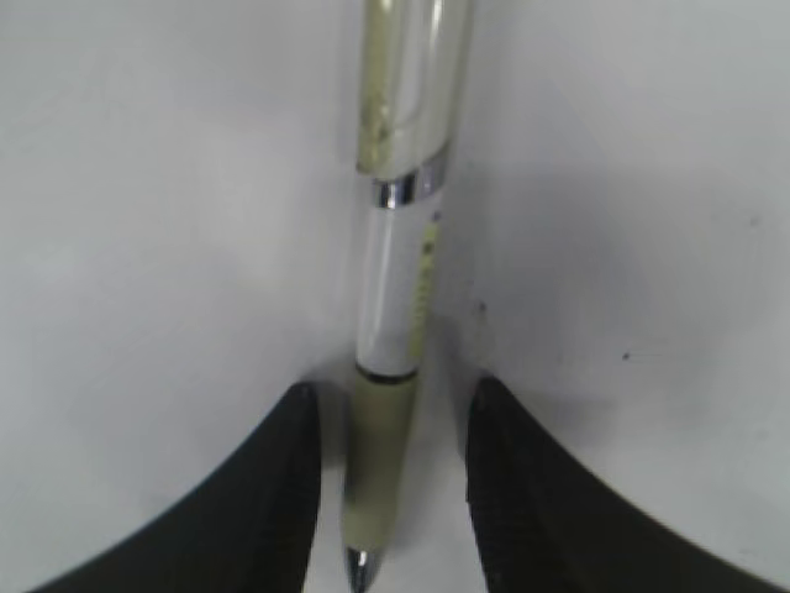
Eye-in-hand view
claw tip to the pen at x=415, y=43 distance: 68 mm
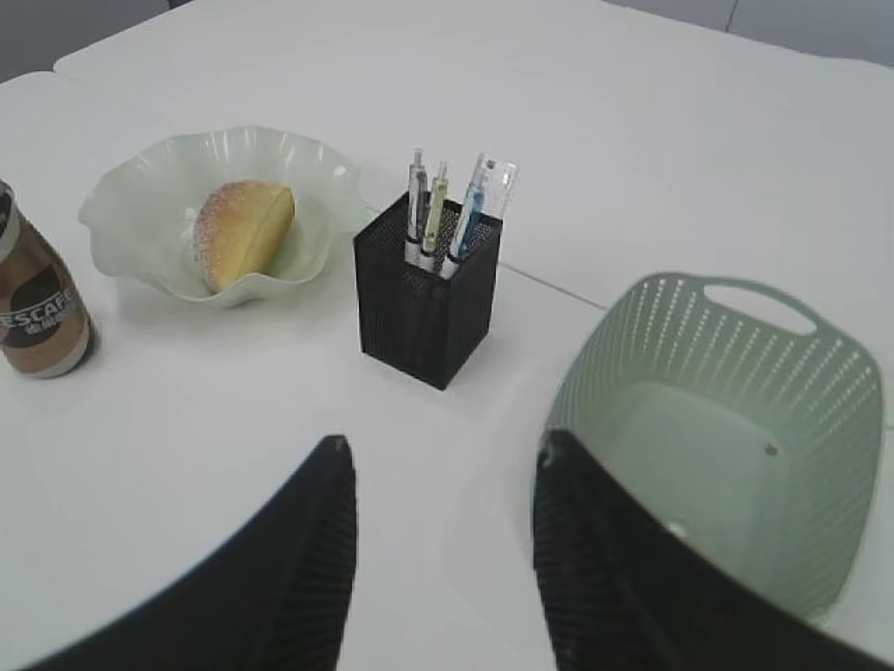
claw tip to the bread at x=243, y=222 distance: 438 mm
